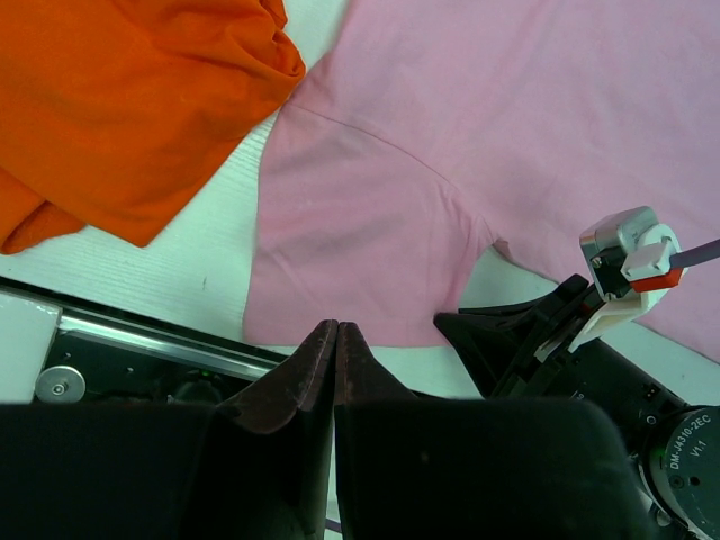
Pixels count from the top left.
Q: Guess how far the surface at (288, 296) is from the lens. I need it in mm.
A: Depth: 332mm.
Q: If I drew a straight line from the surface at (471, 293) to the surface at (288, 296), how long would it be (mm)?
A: It comes to 156mm.
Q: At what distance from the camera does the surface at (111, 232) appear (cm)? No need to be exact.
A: That's 27cm.
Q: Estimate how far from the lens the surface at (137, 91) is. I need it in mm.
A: Roughly 243mm.
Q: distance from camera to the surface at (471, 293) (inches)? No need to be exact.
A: It's 15in away.
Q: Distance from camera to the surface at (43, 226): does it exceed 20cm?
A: Yes
